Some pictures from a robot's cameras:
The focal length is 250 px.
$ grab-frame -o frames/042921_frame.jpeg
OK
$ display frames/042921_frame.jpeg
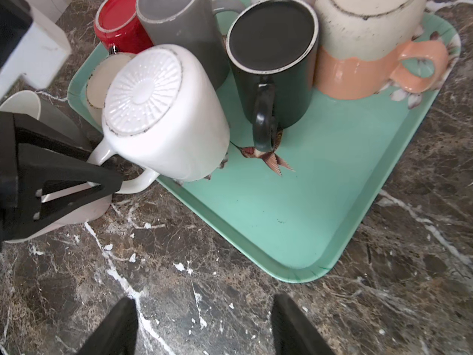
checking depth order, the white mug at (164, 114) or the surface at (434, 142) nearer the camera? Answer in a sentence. The white mug at (164, 114) and the surface at (434, 142) differ in depth, and the closer of them is the white mug at (164, 114).
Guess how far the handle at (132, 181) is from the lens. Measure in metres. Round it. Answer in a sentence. The z-distance from the camera to the handle at (132, 181) is 0.24 m.
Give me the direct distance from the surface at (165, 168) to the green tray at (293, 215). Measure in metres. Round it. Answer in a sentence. From the surface at (165, 168) to the green tray at (293, 215) it is 0.14 m.
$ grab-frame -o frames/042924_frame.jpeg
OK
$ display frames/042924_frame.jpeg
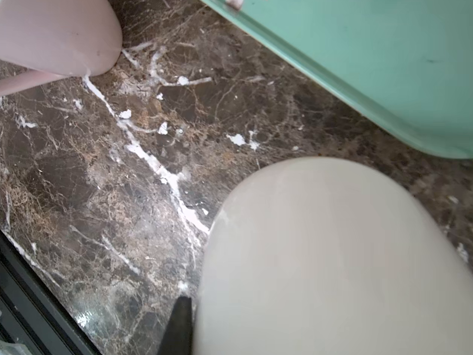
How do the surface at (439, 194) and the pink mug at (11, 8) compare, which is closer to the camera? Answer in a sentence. Of the pink mug at (11, 8) and the surface at (439, 194), the one nearer the lens is the pink mug at (11, 8).
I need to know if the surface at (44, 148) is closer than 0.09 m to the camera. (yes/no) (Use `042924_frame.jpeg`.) no
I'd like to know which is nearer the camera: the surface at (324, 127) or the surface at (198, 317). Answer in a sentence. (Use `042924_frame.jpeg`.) Of the surface at (324, 127) and the surface at (198, 317), the lower depth value goes to the surface at (198, 317).
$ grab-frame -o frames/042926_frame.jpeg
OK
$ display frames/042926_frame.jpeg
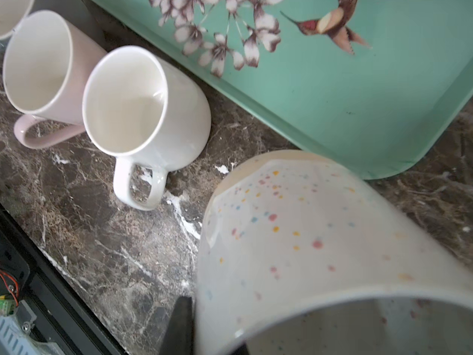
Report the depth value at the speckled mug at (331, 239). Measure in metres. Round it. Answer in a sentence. The camera sees the speckled mug at (331, 239) at a depth of 0.07 m.
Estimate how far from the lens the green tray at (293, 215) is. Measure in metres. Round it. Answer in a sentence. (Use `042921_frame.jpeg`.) The green tray at (293, 215) sits 0.27 m from the camera.
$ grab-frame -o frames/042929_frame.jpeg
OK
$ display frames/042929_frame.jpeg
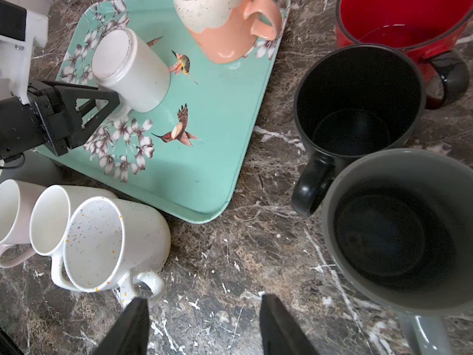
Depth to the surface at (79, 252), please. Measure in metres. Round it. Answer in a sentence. From where the picture was taken, the surface at (79, 252) is about 0.27 m away.
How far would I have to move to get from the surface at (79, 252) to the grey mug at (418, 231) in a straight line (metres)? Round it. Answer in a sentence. The vector from the surface at (79, 252) to the grey mug at (418, 231) has a length of 0.33 m.
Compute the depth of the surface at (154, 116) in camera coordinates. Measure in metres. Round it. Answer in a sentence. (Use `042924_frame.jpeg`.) From the lens, the surface at (154, 116) is about 0.20 m away.
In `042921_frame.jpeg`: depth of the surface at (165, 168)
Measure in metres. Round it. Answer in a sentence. The range from the camera to the surface at (165, 168) is 0.19 m.
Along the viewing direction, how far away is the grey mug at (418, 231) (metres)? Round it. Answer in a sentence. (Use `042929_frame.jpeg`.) From where the picture was taken, the grey mug at (418, 231) is about 0.24 m away.
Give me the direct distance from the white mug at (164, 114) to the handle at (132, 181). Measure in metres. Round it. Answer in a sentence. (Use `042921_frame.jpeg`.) The white mug at (164, 114) and the handle at (132, 181) sit about 0.10 m from each other.
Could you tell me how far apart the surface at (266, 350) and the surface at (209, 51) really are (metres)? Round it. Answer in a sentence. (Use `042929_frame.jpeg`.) As the crow flies, the surface at (266, 350) to the surface at (209, 51) is 0.31 m.
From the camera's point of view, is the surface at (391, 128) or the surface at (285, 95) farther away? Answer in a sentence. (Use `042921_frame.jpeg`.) In terms of distance to the camera, between the surface at (285, 95) and the surface at (391, 128) the larger belongs to the surface at (391, 128).
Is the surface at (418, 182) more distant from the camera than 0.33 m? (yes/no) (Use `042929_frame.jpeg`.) no
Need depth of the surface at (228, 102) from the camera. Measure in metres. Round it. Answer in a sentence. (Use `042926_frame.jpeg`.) The distance between the lens and the surface at (228, 102) is 0.26 m.
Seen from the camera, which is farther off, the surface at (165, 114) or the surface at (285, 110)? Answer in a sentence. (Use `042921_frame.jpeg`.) Out of the surface at (165, 114) and the surface at (285, 110), the one further from the camera is the surface at (285, 110).
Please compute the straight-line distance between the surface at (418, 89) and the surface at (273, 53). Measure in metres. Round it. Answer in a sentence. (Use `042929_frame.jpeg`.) The surface at (418, 89) and the surface at (273, 53) are 0.18 m apart.
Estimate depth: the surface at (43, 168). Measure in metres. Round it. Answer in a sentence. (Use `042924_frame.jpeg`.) The surface at (43, 168) has a depth from the camera of 0.23 m.
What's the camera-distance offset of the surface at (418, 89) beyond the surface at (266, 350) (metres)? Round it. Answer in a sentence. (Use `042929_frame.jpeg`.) From the camera, the surface at (418, 89) is more distant than the surface at (266, 350) by 0.08 m.
